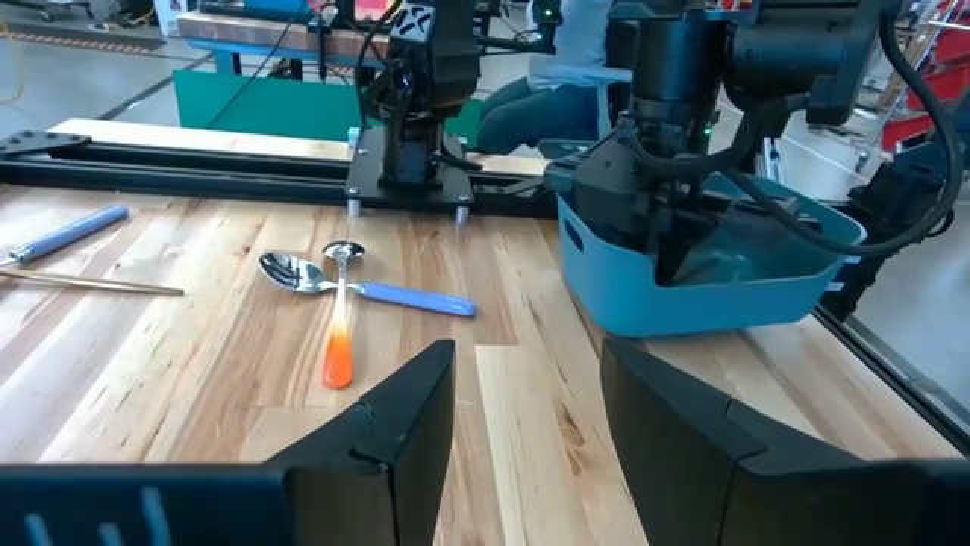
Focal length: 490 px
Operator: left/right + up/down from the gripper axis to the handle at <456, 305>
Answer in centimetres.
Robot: It's 3.5 centimetres to the left and 9.2 centimetres down.
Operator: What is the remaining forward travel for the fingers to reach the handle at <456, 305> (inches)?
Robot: That'd be 9.7 inches.
